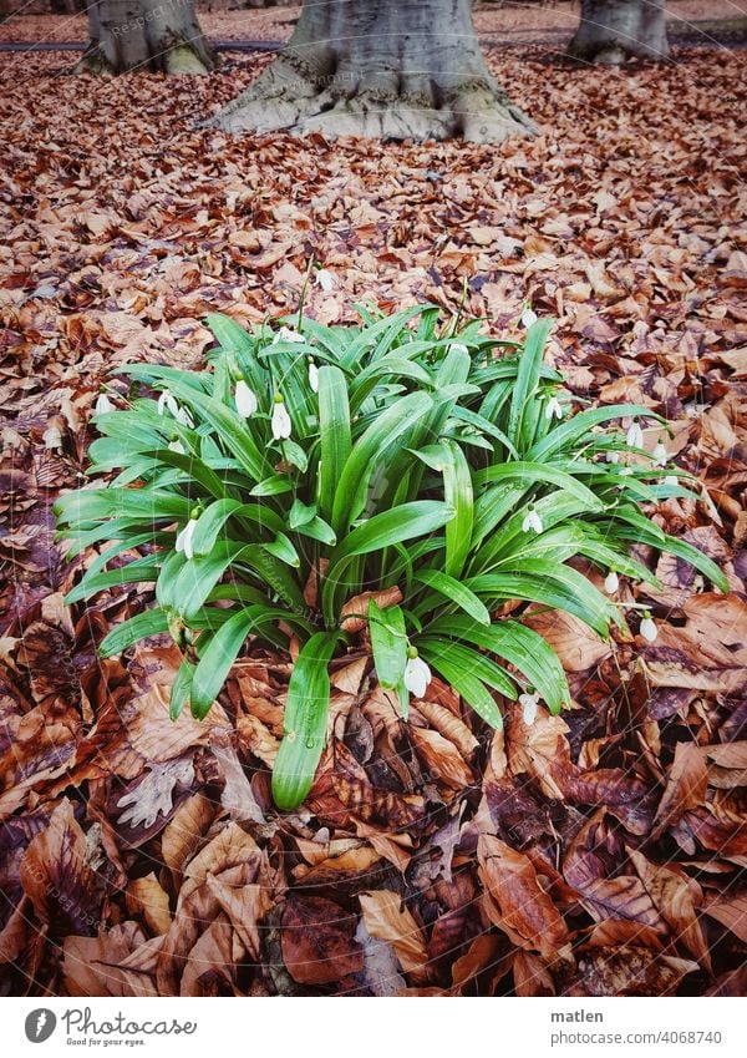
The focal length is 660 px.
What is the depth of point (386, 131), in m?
0.648
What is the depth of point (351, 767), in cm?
37.6
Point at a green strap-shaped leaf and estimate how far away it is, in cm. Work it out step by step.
Pixel: (304, 722)
Opposite edges: (286, 810), (321, 632)
Span in the image = √((321 − 286)² + (810 − 632)²) = 181 px
Physical span ≈ 9.5 cm
Depth = focal length × physical span ÷ span in the image = 660 × 9.5 ÷ 181 = 34.6 cm
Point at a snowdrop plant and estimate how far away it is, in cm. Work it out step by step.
Pixel: (365, 516)
Opposite edges: (56, 511), (689, 491)
Span in the image = √((689 − 56)² + (511 − 491)²) = 633 px
Physical span ≈ 39.6 cm
Depth = focal length × physical span ÷ span in the image = 660 × 39.6 ÷ 633 = 41.3 cm
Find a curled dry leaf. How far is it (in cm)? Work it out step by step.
Pixel: (61, 876)
Opposite edges: (57, 805), (70, 932)
Span in the image = √((70 − 57)² + (932 − 805)²) = 128 px
Physical span ≈ 6.6 cm
Depth = focal length × physical span ÷ span in the image = 660 × 6.6 ÷ 128 = 34.0 cm
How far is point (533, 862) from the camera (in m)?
0.345
